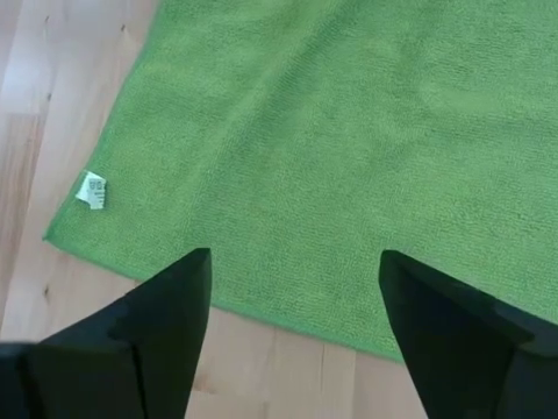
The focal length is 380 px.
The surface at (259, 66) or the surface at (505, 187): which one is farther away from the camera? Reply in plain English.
In terms of distance to the camera, between the surface at (259, 66) and the surface at (505, 187) the larger belongs to the surface at (259, 66).
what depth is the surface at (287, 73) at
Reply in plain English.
In camera coordinates, the surface at (287, 73) has a depth of 255 mm.
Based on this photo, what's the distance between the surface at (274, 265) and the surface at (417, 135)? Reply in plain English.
The actual distance between the surface at (274, 265) and the surface at (417, 135) is close to 119 mm.
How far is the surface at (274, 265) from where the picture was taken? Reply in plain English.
In this image, the depth of the surface at (274, 265) is roughly 231 mm.
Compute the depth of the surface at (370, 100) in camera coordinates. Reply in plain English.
From the viewpoint of this photo, the surface at (370, 100) is 243 mm away.
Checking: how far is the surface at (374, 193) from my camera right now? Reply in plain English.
The camera is separated from the surface at (374, 193) by 231 mm.
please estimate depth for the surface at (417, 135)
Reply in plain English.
The surface at (417, 135) has a depth from the camera of 235 mm.
